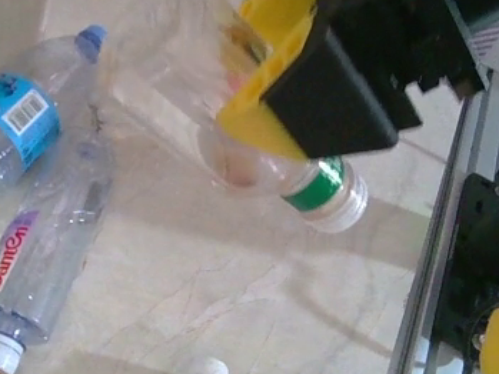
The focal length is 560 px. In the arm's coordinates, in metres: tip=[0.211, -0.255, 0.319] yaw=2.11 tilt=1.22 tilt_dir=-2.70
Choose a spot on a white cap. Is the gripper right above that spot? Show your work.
White cap: at (206, 370)
Where the gripper would land: below the picture
Offset right in the picture ≈ 0.073 m
Offset up in the picture ≈ 0.094 m
Picture right, in the arm's axes = (cos(yaw), sin(yaw)) = (cos(2.11), sin(2.11)) = (-0.513, 0.858)
Picture up, in the arm's axes = (-sin(yaw), cos(yaw)) = (-0.858, -0.513)
Move = offset right × picture right + offset up × picture up = 0.073 × (-0.513, 0.858) + 0.094 × (-0.858, -0.513) = (-0.118, 0.014) m
Goal = tip + move = (0.211, -0.255) + (-0.118, 0.014) = (0.093, -0.241) m
Length of the move = √((-0.118)² + 0.014²) = 0.119 m
Lined up (within 0.02 m)? 0.119 ≥ 0.02, so no
